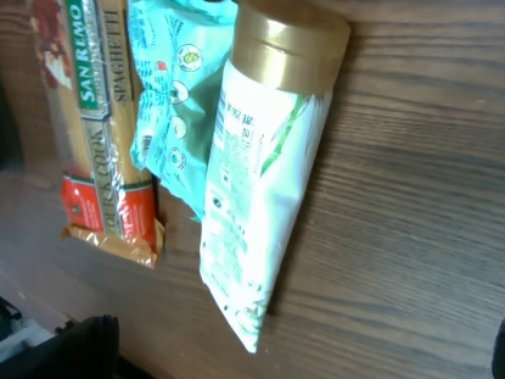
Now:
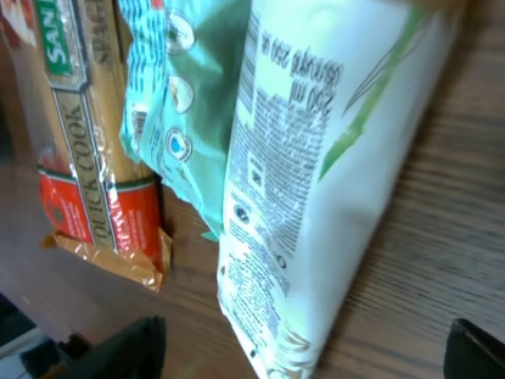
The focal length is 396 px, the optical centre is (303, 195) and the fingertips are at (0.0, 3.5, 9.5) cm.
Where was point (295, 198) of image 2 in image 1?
[247, 190]
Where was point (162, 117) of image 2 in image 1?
[165, 140]
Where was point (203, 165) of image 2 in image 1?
[192, 171]
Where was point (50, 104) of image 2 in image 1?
[79, 128]
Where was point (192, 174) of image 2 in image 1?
[185, 178]
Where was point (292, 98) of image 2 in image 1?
[243, 135]
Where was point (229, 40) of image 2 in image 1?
[209, 95]
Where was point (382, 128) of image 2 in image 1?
[291, 150]
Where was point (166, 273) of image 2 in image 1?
[159, 254]
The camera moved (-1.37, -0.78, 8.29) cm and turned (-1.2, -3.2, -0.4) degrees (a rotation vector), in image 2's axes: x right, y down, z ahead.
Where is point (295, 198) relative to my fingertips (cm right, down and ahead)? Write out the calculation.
In image 1: (247, 190)
Lens distortion: small, but there's too little parallax to triangulate reliably
Depth by eye ≈ 10.9 cm
Right of the camera = (x - centre x) · depth / focal length = (295 - 303) · 10.9 / 396 = -0.2 cm
Down from the camera = (y - centre y) · depth / focal length = (198 - 195) · 10.9 / 396 = 0.1 cm
From the fingertips = (right, down, depth) - fingertips = (-0.2, 0.1, 10.9) - (0.0, 3.5, 9.5) = (-0.2, -3.4, 1.4) cm
Would the fingertips close on that exact spot? no
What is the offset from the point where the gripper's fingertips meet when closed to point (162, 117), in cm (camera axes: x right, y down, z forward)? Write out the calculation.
In image 1: (165, 140)
Lens distortion: small
Corrected for the turn = (165, 140) rotated by (1.2, 3.2, 0.4) degrees = (189, 132)
Disparity in x = 189 - 162 = 27 px
Pixels from centre = 189 - 303 = -114 px
Depth = (focal length · move right - pixels from centre · move ahead) / disparity = (396 · (-1.37) - (-114) · 8.29) / 27 = (-542.52 - (-945.06)) / 27 = 402.54 / 27 = 14.9 cm
Right of the camera = (x - centre x) · depth / focal length = (162 - 303) · 14.9 / 396 = -5.3 cm
Down from the camera = (y - centre y) · depth / focal length = (117 - 195) · 14.9 / 396 = -2.9 cm
From the fingertips = (right, down, depth) - fingertips = (-5.3, -2.9, 14.9) - (0.0, 3.5, 9.5) = (-5.3, -6.4, 5.4) cm
Would the fingertips close on that exact spot? no
